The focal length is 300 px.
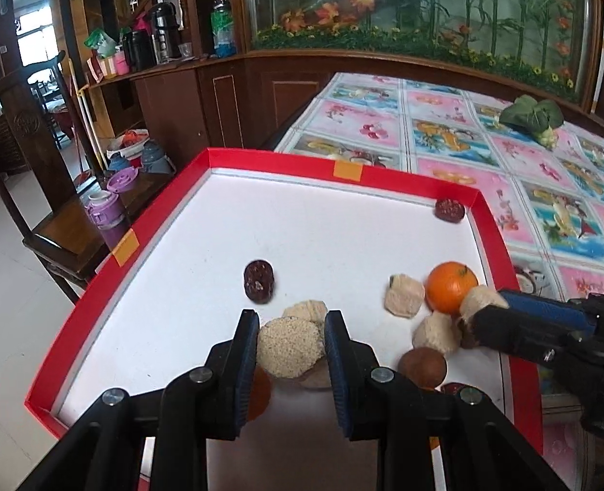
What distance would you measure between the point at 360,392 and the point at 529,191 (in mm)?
356

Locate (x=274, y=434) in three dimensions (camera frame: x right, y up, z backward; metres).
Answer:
(-0.012, -0.090, -0.121)

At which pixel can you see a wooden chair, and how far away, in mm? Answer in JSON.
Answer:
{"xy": [54, 185], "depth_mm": 702}

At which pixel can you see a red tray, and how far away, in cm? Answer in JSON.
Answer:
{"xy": [489, 224], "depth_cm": 20.6}

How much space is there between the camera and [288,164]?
26.1cm

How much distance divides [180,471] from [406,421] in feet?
0.160

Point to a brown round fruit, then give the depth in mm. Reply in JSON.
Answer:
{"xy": [422, 366], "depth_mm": 129}

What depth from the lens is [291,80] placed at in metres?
1.256

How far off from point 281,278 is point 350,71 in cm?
126.8

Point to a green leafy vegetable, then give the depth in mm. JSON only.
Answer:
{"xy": [531, 116], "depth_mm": 390}

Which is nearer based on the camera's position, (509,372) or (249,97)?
(509,372)

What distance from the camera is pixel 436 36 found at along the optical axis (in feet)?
3.302

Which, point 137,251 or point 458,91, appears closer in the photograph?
point 137,251

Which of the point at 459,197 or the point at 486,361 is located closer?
the point at 486,361

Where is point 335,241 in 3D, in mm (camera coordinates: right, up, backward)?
(24, 3, -217)

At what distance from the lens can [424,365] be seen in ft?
0.422

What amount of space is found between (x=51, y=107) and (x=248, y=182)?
12.190 ft

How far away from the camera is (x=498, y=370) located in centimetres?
14.0

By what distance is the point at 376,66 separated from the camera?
1.108m

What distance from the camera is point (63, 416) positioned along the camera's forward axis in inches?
4.24

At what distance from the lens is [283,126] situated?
0.389 meters
